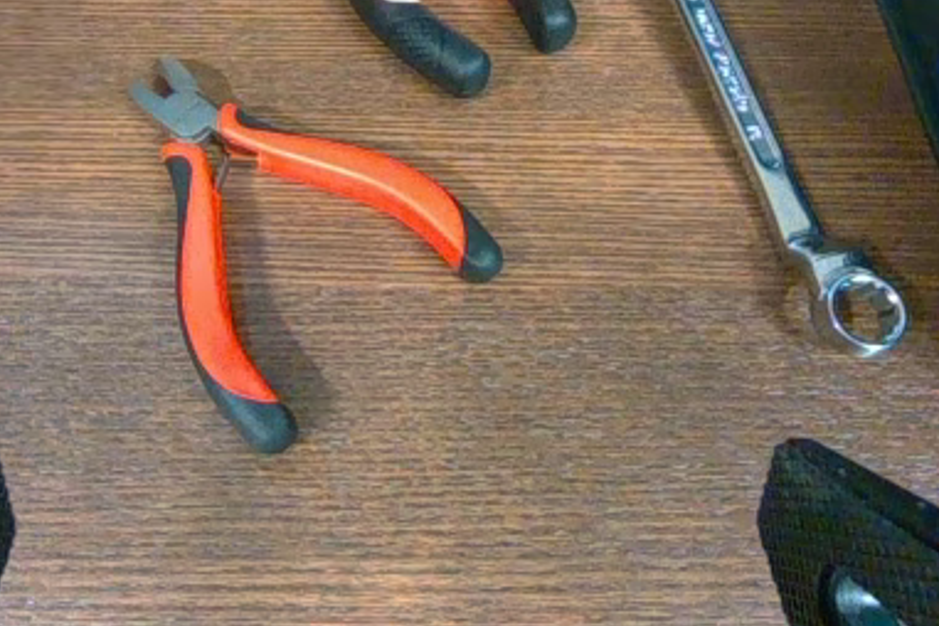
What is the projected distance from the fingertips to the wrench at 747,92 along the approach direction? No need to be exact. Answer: Around 5 inches forward.
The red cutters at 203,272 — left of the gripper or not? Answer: Yes.
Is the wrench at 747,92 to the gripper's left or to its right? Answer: Right, judging by the image.
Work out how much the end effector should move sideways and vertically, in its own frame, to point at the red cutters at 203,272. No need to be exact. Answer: You'd move 2 inches left and 1 inch down.
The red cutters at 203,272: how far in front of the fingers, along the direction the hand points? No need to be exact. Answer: Roughly 4 inches ahead of the tips.
